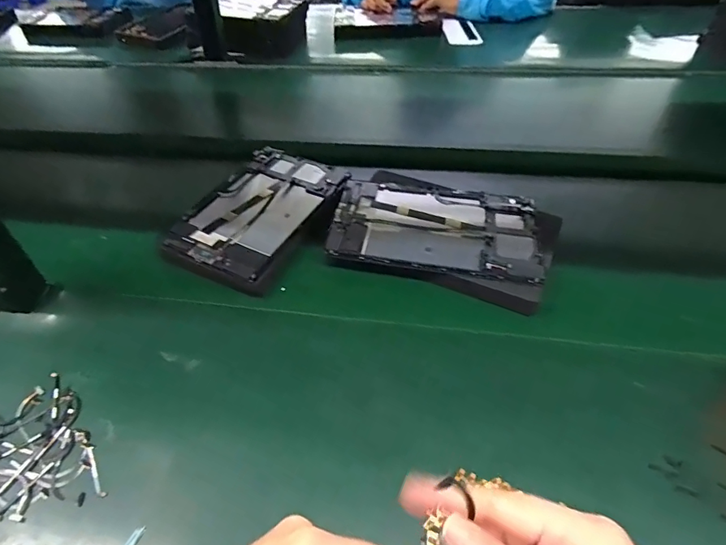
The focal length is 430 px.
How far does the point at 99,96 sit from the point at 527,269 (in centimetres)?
110.9

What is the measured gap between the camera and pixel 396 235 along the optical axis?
1.717 ft

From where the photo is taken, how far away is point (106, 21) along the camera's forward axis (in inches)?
44.18

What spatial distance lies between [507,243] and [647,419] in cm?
21.7

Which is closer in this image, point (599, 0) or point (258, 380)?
point (258, 380)

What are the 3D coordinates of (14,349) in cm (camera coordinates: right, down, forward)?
(-39.3, 8.7, 44.5)

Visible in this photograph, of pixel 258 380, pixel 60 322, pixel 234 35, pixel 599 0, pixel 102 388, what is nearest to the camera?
pixel 102 388

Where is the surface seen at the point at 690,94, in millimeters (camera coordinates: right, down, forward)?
(688, -379, 1002)

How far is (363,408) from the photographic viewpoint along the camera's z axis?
57.0 centimetres

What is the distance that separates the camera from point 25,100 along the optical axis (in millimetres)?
896

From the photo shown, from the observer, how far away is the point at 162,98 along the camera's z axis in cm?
120.2

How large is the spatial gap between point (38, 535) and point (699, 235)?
2.696 feet

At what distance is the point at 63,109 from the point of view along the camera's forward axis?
0.990m

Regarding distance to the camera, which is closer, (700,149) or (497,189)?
(497,189)

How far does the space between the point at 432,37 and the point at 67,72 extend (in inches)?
34.29

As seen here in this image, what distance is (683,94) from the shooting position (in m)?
1.010

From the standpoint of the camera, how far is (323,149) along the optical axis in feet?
2.279

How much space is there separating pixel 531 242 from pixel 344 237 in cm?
21.6

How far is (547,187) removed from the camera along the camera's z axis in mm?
682

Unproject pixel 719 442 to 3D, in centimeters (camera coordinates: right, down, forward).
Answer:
(30.6, 14.8, 41.5)

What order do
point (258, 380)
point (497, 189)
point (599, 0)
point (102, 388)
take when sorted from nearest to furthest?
point (102, 388) → point (258, 380) → point (497, 189) → point (599, 0)

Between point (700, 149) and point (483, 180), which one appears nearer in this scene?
point (483, 180)

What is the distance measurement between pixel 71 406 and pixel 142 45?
1051 millimetres
